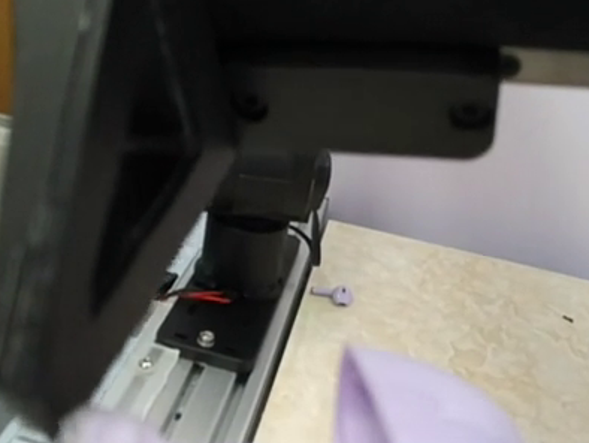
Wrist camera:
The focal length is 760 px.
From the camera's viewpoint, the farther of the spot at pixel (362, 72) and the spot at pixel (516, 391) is the spot at pixel (516, 391).
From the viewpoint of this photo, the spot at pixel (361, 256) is 679 millimeters away.
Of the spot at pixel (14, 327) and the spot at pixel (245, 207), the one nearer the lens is the spot at pixel (14, 327).
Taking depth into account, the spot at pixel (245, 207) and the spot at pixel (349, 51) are 385 millimeters apart.
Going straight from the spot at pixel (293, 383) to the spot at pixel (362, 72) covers 397 millimeters.
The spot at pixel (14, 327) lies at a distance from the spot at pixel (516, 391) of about 510 millimeters.
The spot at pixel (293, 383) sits 499 millimeters from the camera.
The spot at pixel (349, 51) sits 126 millimeters from the camera.
